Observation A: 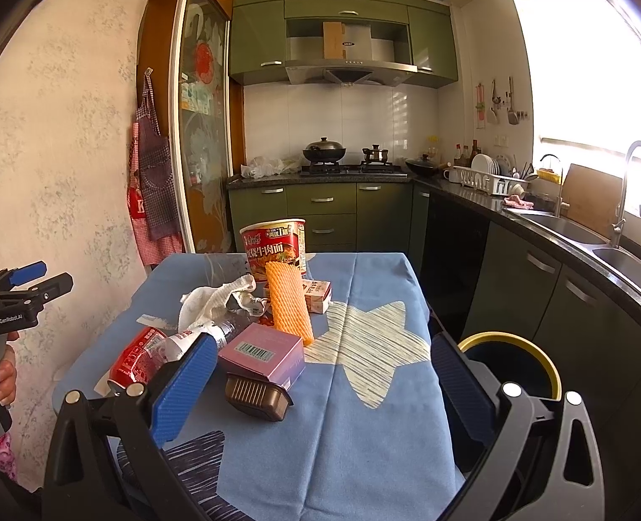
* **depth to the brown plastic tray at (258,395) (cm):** 22.5
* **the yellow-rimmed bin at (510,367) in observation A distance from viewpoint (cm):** 37.4
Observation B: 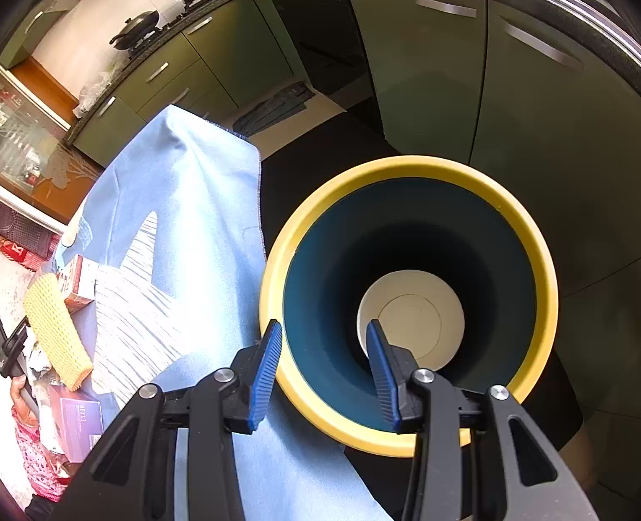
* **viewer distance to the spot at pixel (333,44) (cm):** 65.8
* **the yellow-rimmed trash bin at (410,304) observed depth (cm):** 29.1
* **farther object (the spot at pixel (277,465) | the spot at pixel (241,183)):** spot at pixel (241,183)
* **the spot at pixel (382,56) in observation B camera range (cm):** 51.1
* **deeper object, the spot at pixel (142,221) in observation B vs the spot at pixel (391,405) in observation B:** spot at pixel (142,221) in observation B
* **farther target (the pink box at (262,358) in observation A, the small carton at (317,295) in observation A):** small carton
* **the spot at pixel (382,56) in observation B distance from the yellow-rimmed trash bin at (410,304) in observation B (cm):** 63.7
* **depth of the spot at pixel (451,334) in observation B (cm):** 26.4
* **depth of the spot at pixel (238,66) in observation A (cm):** 142.1
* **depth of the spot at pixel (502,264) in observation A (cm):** 77.6
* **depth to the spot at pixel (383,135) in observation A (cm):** 197.3
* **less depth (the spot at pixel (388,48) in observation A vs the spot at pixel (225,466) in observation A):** spot at pixel (225,466) in observation A
